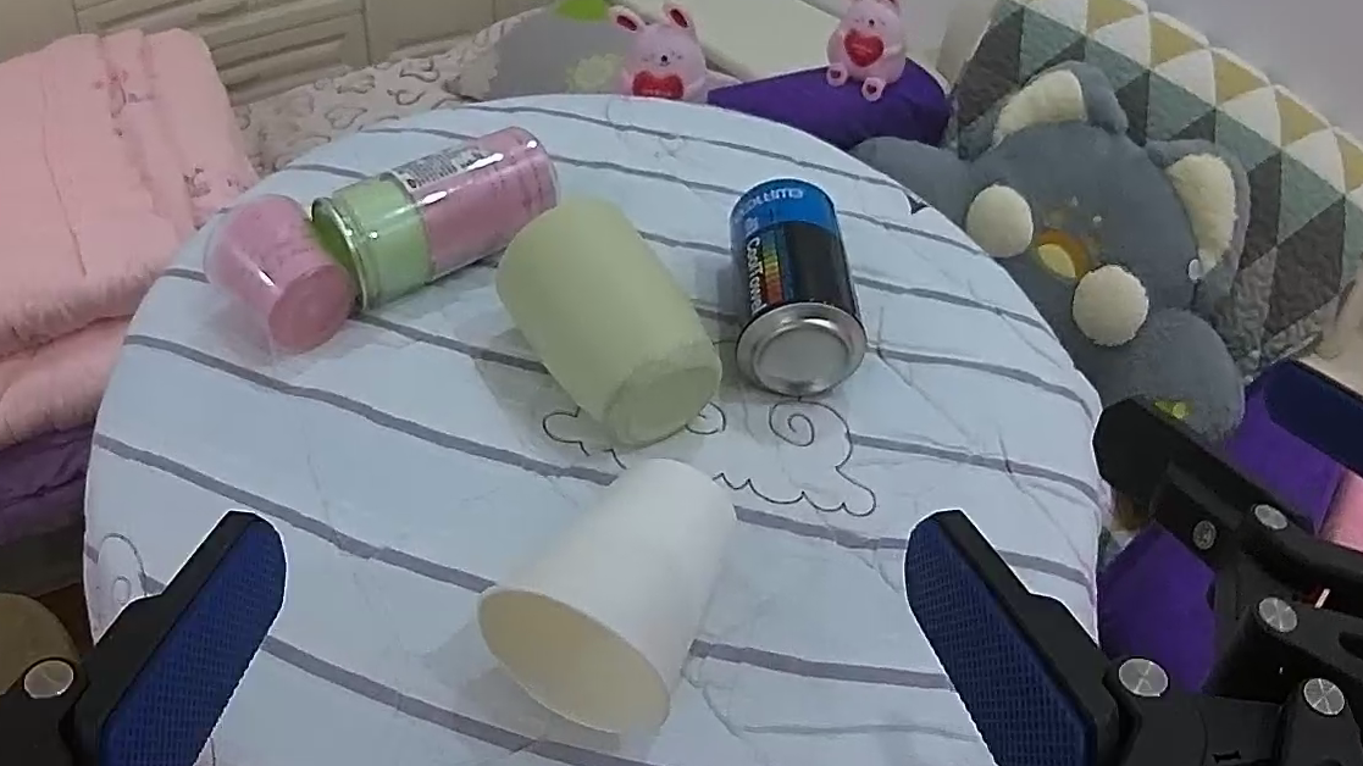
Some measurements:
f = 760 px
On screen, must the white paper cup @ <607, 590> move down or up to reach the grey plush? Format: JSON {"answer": "up"}
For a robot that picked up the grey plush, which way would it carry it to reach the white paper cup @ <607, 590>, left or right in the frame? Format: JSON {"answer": "left"}
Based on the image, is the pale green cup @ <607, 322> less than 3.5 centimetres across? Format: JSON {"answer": false}
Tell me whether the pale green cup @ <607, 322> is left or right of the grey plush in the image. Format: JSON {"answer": "left"}
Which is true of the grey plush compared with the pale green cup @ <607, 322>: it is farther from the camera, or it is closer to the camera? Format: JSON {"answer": "farther"}
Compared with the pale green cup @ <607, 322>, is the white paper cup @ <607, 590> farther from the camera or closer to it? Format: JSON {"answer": "closer"}
